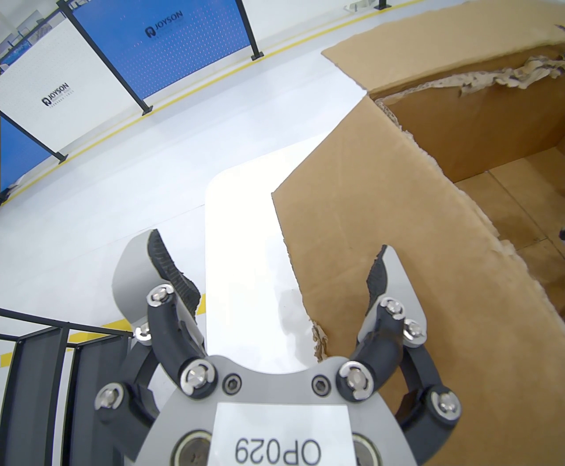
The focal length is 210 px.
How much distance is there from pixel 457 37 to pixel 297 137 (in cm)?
134.0

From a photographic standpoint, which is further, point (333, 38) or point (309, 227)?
point (333, 38)

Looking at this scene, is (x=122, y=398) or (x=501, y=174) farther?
(x=501, y=174)

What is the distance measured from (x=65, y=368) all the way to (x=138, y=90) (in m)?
2.659

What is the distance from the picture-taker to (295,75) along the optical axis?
1.784m

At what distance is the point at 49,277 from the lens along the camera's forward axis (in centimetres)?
150.0

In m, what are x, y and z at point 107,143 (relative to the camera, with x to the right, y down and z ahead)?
(-1.858, -1.066, 2.267)

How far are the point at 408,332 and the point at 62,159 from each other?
3.880 metres

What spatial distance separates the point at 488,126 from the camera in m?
0.192

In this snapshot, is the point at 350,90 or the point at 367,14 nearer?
the point at 350,90

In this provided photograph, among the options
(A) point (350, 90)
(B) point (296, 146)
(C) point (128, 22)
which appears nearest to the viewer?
(B) point (296, 146)

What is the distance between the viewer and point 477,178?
26.0 centimetres

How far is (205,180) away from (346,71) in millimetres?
1426

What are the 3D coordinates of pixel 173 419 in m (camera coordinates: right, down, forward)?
(-0.027, 0.049, 0.054)

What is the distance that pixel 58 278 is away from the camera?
145.8 cm

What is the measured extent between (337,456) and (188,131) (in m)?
2.207

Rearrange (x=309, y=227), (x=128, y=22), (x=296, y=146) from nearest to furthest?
(x=309, y=227), (x=296, y=146), (x=128, y=22)

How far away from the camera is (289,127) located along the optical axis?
1473mm

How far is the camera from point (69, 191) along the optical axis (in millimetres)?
2024

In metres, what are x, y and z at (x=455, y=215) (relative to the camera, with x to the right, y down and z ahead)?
(0.094, -0.012, 0.105)

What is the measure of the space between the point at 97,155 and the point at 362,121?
2.946 metres

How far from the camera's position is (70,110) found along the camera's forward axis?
2187 millimetres

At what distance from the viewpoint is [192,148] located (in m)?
1.706
